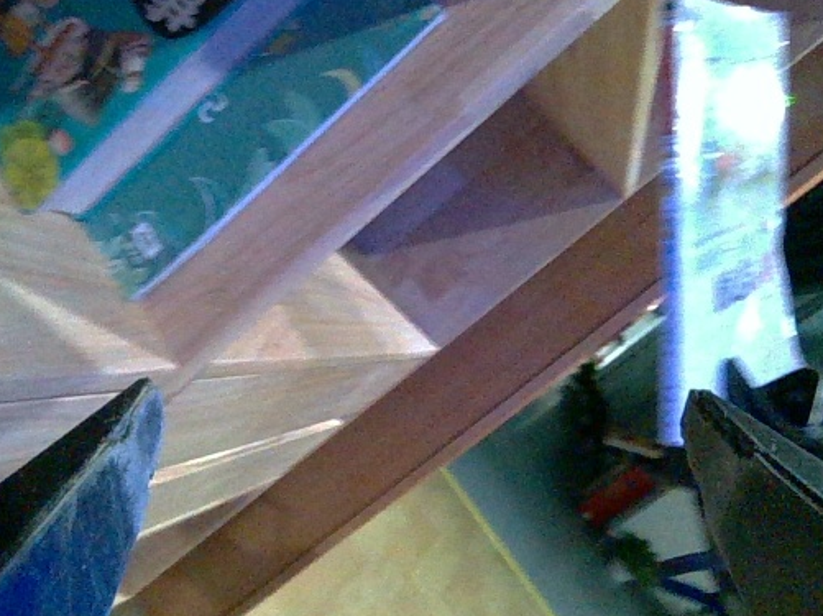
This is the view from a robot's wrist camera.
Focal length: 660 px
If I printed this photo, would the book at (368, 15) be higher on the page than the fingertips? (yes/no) Yes.
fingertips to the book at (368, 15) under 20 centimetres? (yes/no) No.
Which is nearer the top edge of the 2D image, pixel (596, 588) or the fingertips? The fingertips.
